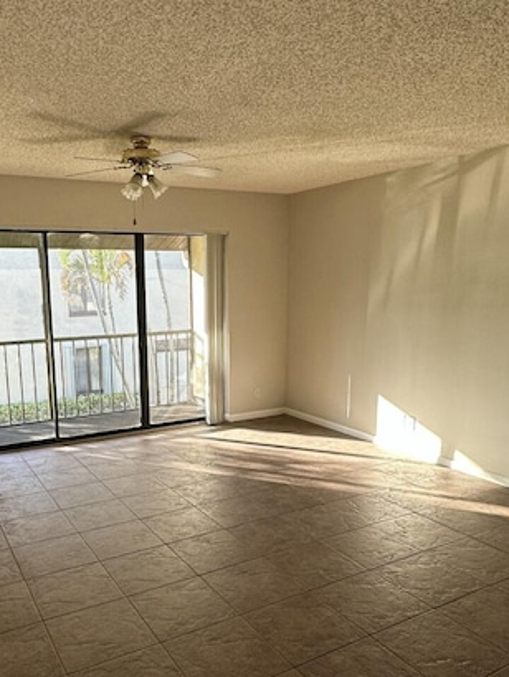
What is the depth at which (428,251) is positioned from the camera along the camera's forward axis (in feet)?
15.6

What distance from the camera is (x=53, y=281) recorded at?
5.41 m

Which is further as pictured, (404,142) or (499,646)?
(404,142)

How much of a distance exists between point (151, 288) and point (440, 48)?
395 cm

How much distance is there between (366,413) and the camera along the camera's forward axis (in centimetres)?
545

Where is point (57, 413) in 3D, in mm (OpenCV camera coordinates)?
(-1955, 755, 5343)

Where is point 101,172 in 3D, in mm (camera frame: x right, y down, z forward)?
(-1236, -1292, 4511)

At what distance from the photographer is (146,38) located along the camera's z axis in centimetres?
219

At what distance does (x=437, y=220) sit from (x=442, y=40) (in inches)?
96.4

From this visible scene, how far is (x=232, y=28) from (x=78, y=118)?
131 cm

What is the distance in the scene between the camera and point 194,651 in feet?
7.42

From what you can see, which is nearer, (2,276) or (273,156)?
(273,156)

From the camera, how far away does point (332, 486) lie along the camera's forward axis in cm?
425

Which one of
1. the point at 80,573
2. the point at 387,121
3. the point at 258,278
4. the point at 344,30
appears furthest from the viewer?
the point at 258,278

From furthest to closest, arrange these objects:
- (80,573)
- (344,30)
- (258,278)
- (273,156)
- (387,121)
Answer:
(258,278) → (273,156) → (387,121) → (80,573) → (344,30)

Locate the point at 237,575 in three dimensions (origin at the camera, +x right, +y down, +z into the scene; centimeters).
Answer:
(-10, 125, 289)

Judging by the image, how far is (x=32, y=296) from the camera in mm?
5297

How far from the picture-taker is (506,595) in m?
2.79

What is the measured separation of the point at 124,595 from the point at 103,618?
0.67 ft

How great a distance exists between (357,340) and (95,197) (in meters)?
2.75

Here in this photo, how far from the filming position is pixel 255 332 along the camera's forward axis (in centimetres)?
616

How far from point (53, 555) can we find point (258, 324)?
3.63m

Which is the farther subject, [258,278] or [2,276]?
[258,278]
